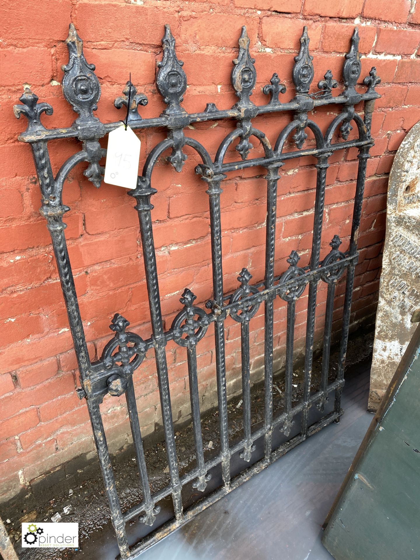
Measured from the camera, the white paper tag at column 122, row 158 is 1.00 m away.
The scene depth at the horizontal iron rail at column 186, row 120 is 1.08 m.
The black painted gate at column 222, row 302 has a depth from the camera of 1.28 m.
Straight-line distance, the black painted gate at column 222, row 302 to the white paper tag at column 122, row 158: 0.45 m.
The z-distance from the camera to the fleur-de-lis ornament at column 303, row 66 is 1.28 m.
From where the picture was taken, pixel column 302, row 36 is about 1.27 m away.
Seen from the camera, pixel column 206, row 357 lies at a depth of 1.59 m.
